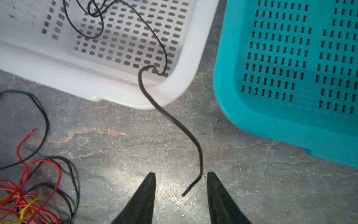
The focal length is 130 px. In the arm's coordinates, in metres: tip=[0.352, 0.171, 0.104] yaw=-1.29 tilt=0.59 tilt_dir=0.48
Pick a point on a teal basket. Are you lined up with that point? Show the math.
Teal basket: at (271, 124)
Going straight down, the gripper lands at: (187, 151)
Gap right in the image ≈ 0.059 m
Gap up in the image ≈ 0.038 m
Image right, in the arm's axes = (cos(yaw), sin(yaw)) = (cos(-1.29), sin(-1.29)) = (0.277, -0.961)
Image up, in the arm's axes = (-sin(yaw), cos(yaw)) = (0.961, 0.277)
Move = gap right × image right + gap up × image up = 0.059 × (0.277, -0.961) + 0.038 × (0.961, 0.277) = (0.053, -0.046) m
Goal = tip + move = (0.352, 0.171) + (0.053, -0.046) = (0.405, 0.125) m
Distance to move = √(0.053² + (-0.046)²) = 0.070 m
Lined up (within 0.02 m)? 0.070 ≥ 0.02, so no
